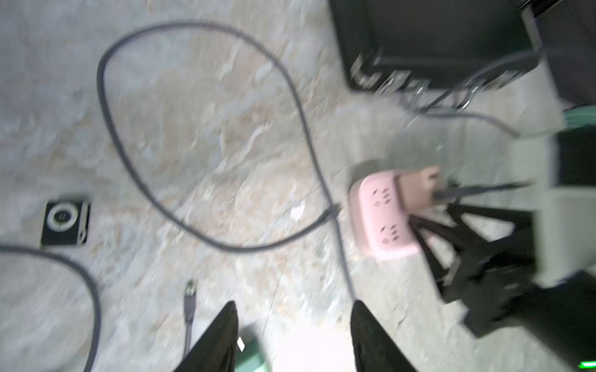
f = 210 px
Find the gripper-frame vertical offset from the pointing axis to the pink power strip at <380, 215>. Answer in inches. 2 in down.
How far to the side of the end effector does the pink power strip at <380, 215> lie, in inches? 4 in right.
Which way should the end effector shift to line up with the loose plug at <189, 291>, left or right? Left.
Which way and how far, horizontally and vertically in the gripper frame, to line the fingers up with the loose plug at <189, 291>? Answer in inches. 4 in left, 4 in down.
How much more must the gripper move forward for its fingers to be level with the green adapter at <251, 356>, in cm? Approx. 5 cm.
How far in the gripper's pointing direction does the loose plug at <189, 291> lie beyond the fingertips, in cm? Approx. 9 cm.
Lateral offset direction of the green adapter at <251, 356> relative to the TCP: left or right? Left.
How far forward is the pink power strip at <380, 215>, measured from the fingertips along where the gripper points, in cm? Approx. 15 cm.
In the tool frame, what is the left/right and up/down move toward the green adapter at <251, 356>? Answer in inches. 2 in left, 5 in down.
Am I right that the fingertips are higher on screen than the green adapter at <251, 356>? Yes.
